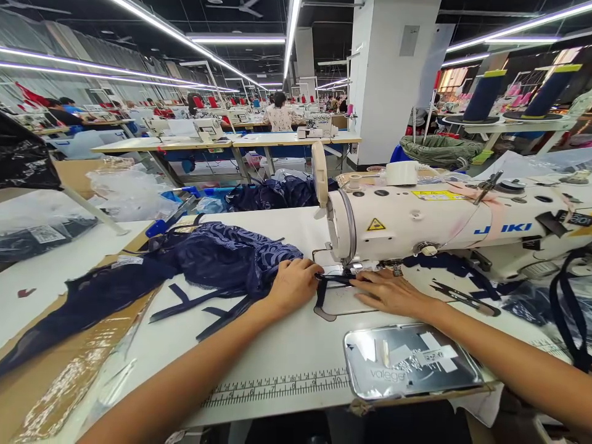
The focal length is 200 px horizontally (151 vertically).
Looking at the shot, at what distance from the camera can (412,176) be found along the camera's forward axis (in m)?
0.239

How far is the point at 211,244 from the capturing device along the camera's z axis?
457mm

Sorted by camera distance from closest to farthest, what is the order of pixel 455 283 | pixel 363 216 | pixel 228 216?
pixel 363 216 → pixel 455 283 → pixel 228 216

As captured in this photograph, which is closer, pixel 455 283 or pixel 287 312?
pixel 287 312

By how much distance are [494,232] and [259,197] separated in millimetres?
689

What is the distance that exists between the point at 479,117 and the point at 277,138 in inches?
67.68

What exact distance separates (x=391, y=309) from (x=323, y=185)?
272mm

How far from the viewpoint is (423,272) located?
36.6cm

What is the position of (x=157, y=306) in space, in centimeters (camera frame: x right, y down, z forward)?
(-24.4, 20.0, 38.9)

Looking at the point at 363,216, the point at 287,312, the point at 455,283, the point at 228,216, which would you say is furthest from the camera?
the point at 228,216

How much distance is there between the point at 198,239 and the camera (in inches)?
18.87

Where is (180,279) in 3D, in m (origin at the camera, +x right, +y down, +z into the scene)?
(-0.227, 0.152, 0.428)

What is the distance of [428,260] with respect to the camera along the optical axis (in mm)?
390

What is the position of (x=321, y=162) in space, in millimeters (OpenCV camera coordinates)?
(31, -97, 236)

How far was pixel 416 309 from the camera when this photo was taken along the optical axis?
0.268m

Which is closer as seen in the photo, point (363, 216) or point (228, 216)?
point (363, 216)

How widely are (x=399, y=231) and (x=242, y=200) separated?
71.2 centimetres

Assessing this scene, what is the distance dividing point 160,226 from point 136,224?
0.060 m

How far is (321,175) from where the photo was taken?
0.790 feet

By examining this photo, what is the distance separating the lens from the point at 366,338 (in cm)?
27.9

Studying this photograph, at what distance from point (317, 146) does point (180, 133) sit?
212.5 cm

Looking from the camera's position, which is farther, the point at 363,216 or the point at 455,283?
the point at 455,283

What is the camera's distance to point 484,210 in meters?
0.190
